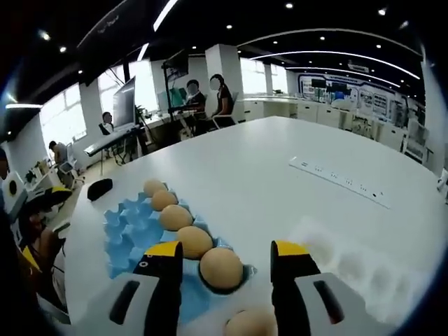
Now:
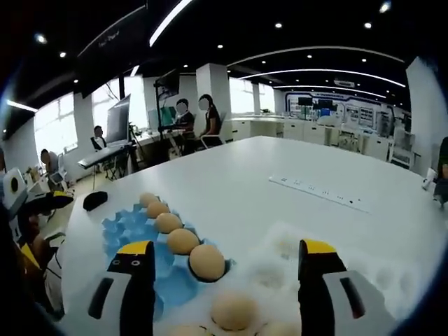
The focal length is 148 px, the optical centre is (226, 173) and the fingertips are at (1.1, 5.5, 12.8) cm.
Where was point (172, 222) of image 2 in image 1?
[180, 217]
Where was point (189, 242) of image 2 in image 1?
[200, 243]
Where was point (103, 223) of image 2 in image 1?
[106, 215]
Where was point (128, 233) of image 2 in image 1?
[130, 228]
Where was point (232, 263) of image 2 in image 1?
[252, 271]
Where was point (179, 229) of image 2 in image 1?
[188, 227]
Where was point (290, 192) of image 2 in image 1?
[312, 179]
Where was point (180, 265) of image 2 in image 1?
[190, 273]
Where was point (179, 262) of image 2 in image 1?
[189, 269]
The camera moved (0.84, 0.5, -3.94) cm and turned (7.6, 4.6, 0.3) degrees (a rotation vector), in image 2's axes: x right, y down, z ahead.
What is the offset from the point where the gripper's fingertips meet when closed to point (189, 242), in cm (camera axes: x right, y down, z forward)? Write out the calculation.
Same point in image 1: (200, 243)
Lens distortion: small
Corrected for the turn = (200, 243) rotated by (-7.6, -4.6, -0.3) degrees = (185, 271)
Parallax in y = 271 - 242 = 29 px
Pixels from centre = 271 - 173 = 98 px
Depth = (focal length × move down - pixels from centre × move ahead) / parallax = (148 × 0.5 - 98 × (-3.94)) / 29 = (74 - (-386.12)) / 29 = 460.12 / 29 = 15.9 cm
Right of the camera ≈ -4.4 cm
Down from the camera ≈ 8.2 cm
From the fingertips = (right, down, depth) - fingertips = (-4.4, 8.2, 15.9) - (1.1, 5.5, 12.8) = (-5.5, 2.7, 3.1) cm
Between the fingers? no
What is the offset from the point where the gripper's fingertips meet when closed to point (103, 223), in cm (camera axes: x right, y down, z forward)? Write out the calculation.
Same point in image 1: (106, 215)
Lens distortion: too large to triangulate
Depth ≈ 20.4 cm
Right of the camera ≈ -24.1 cm
Down from the camera ≈ 9.8 cm
From the fingertips = (right, down, depth) - fingertips = (-24.1, 9.8, 20.4) - (1.1, 5.5, 12.8) = (-25.2, 4.3, 7.6) cm
Between the fingers? no
